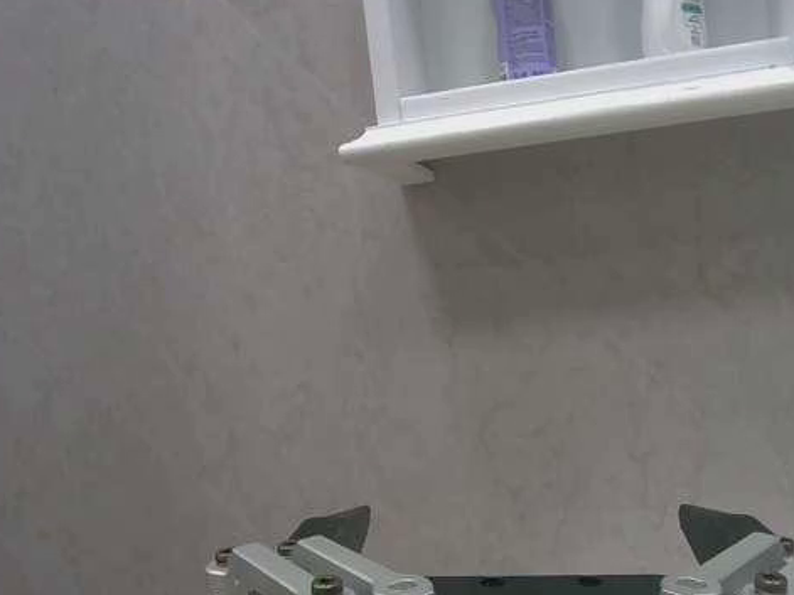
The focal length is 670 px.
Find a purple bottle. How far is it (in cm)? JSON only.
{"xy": [525, 29], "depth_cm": 45.4}
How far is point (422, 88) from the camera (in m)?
0.490
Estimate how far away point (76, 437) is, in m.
0.612
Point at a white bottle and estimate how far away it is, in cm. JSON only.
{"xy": [675, 7], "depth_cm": 42.5}
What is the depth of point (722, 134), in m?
0.496
